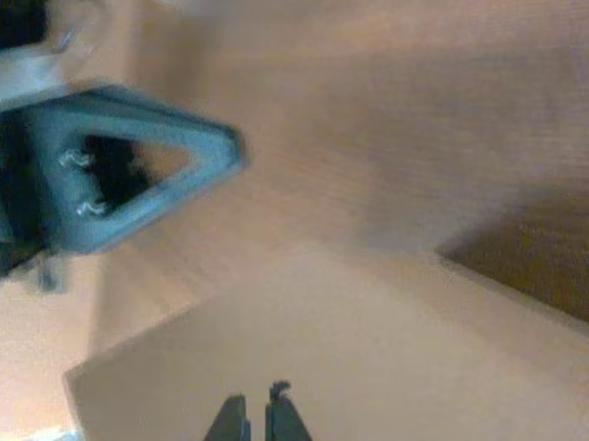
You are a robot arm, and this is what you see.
For this photo, is pixel [250, 2] or pixel [165, 316] closer to the camera?
pixel [250, 2]
the depth at pixel [472, 176]? In cm, please.
approximately 31.0 centimeters
What's the depth to pixel [453, 240]? In cm, please.
approximately 31.7 centimeters
What is the true 3D distance from pixel [250, 2] to pixel [10, 202]? In cm, please.
approximately 41.0 centimeters
What's the camera's distance to pixel [100, 270]? In cm, please.
approximately 88.5 centimeters
